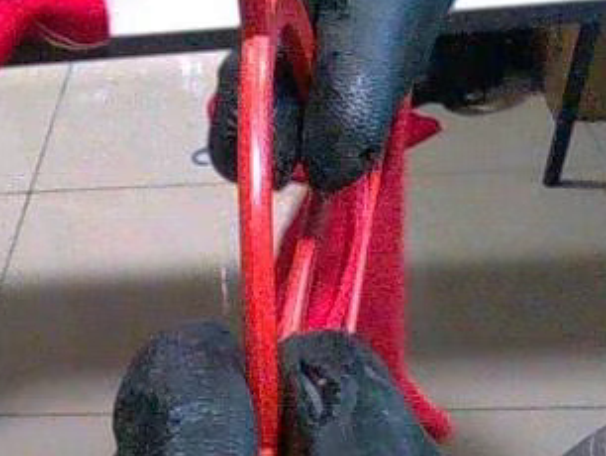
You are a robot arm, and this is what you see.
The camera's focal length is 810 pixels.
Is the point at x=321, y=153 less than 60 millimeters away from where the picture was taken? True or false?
False.

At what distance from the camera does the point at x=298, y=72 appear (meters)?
0.125 meters.

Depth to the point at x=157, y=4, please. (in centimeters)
54.7 centimeters.

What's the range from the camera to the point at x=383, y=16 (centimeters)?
13.5 centimeters.

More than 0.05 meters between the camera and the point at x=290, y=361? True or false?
True.

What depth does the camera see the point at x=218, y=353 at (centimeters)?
8.0 centimeters.

